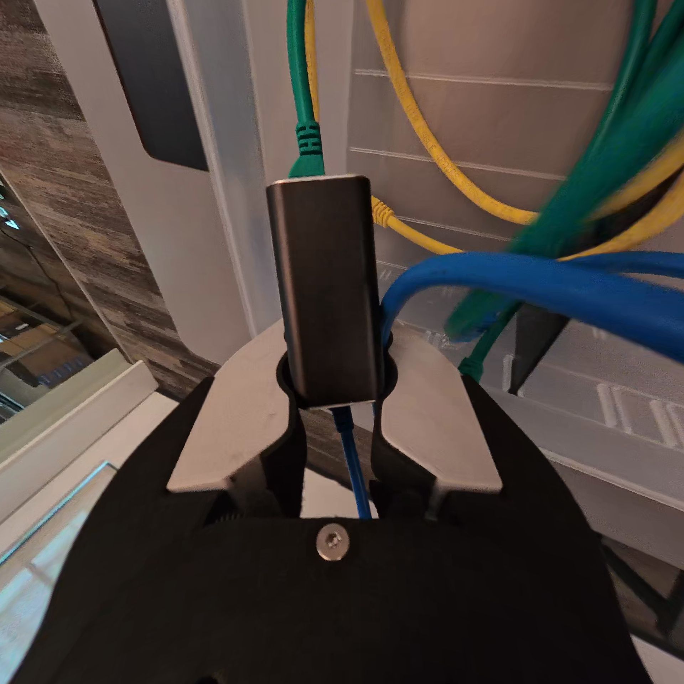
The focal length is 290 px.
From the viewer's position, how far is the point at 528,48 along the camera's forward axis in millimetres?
125

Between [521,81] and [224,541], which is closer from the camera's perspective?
[224,541]

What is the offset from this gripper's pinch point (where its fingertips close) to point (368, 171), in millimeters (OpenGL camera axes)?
(17, 100, -39)

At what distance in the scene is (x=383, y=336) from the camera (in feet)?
0.298

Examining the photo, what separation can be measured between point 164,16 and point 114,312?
273.2 cm

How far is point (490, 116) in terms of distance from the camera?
14.4cm

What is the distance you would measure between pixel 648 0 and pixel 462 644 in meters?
0.199

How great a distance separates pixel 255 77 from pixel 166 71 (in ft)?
0.242

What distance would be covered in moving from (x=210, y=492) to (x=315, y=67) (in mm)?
162

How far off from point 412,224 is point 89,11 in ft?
0.850

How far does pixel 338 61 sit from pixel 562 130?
0.119 meters

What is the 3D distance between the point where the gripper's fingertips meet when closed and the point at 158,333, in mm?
2505

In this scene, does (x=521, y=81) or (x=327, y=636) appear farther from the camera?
(x=521, y=81)

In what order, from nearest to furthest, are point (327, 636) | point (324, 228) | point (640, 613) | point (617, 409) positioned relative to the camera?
point (327, 636)
point (324, 228)
point (617, 409)
point (640, 613)

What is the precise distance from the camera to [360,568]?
47mm

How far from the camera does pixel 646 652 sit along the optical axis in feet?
5.820

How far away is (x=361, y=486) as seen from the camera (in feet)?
0.410

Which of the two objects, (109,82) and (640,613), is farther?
(640,613)

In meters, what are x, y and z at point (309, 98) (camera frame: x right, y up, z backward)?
(-0.011, 0.083, -0.098)

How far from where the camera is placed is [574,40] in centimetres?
11.9

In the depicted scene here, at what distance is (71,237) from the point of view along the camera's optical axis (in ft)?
6.027

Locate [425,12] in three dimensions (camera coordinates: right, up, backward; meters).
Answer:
(0.038, 0.150, -0.131)

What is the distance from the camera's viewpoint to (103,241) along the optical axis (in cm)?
170.6

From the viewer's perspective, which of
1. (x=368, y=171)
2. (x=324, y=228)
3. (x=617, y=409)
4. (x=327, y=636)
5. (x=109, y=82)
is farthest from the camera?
(x=109, y=82)

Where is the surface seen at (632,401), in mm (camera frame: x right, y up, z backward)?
(147, -30, -145)

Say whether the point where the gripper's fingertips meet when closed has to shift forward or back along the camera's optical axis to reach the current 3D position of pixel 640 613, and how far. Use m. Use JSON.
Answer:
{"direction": "forward", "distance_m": 1.598}

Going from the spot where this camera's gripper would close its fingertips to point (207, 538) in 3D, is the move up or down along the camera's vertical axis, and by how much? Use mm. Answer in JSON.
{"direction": "down", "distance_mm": 44}
